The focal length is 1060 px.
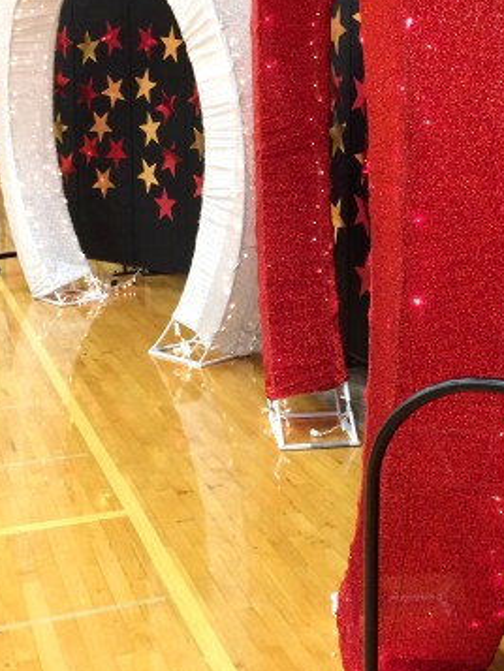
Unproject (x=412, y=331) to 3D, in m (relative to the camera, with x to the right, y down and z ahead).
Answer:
(0.31, -0.01, 2.02)

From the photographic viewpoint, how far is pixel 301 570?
293 cm

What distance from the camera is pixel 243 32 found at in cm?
433

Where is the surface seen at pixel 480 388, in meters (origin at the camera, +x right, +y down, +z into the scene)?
(0.34, 0.08, 1.58)

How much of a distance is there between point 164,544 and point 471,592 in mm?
1196

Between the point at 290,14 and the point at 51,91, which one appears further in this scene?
the point at 51,91

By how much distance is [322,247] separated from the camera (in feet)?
12.2

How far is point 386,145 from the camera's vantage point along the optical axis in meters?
2.01

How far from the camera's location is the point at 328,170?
145 inches

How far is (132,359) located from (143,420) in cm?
84

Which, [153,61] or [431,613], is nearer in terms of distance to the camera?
[431,613]

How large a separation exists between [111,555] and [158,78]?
3.43m

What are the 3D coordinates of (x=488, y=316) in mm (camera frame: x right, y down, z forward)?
(445, -35, 1984)

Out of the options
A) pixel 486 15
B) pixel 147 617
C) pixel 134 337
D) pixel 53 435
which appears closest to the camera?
pixel 486 15

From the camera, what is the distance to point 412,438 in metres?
2.07

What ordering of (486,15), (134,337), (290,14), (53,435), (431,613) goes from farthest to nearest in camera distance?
(134,337), (53,435), (290,14), (431,613), (486,15)

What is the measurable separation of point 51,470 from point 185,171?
252cm

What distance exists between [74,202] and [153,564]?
4143 mm

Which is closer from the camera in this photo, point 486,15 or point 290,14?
point 486,15

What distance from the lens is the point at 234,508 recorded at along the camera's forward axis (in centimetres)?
334

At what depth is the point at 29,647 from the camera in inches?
103

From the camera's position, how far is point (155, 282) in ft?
21.6

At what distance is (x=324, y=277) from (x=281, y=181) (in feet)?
1.28
